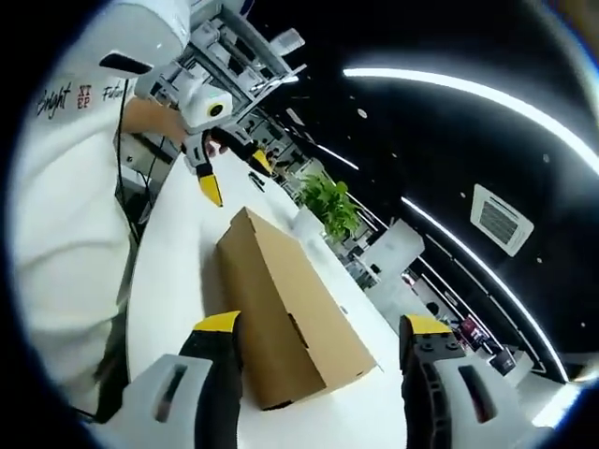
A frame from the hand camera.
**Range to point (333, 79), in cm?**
277.8 cm.

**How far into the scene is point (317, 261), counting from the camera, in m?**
0.870 m.

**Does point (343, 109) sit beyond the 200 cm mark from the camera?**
Yes.

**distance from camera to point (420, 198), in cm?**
372.3 cm.

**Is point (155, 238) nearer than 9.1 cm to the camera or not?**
No.

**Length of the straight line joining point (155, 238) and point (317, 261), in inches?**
28.2 in.

